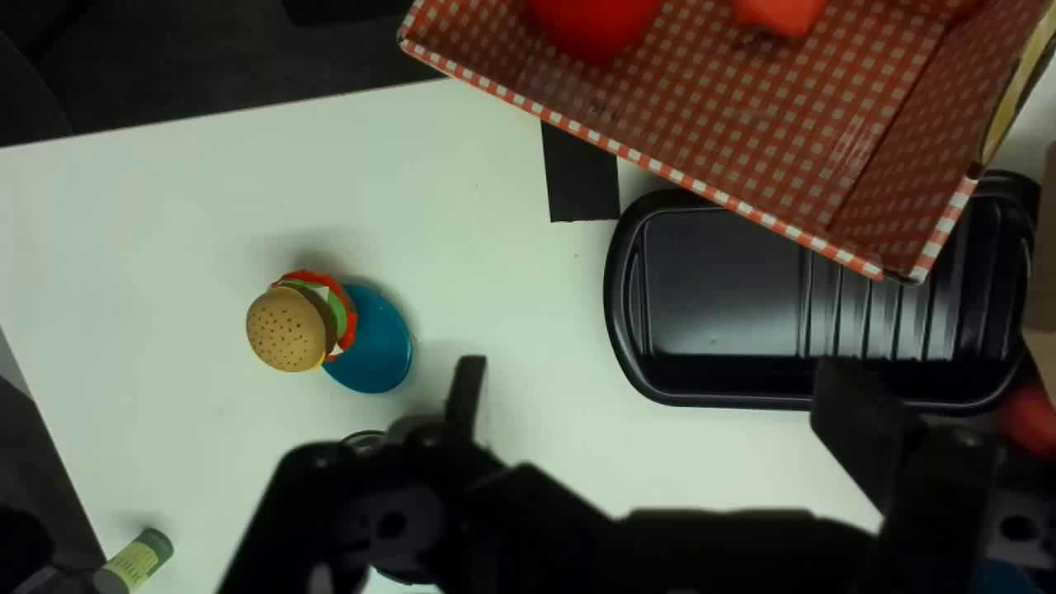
Operator: Would a ruler show the toy burger as wider than 5.5 centimeters? (Y/N)
Robot: Y
